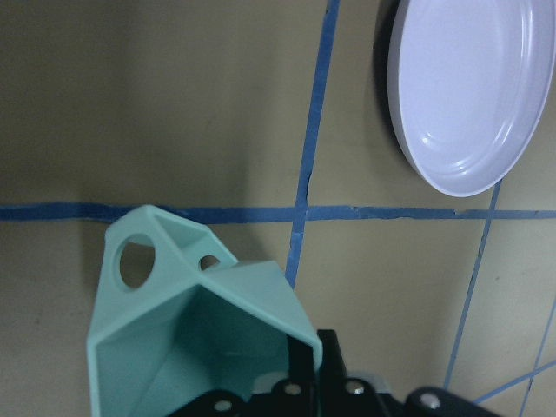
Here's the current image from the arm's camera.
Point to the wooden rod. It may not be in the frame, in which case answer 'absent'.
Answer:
absent
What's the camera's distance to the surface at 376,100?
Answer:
11.1 inches
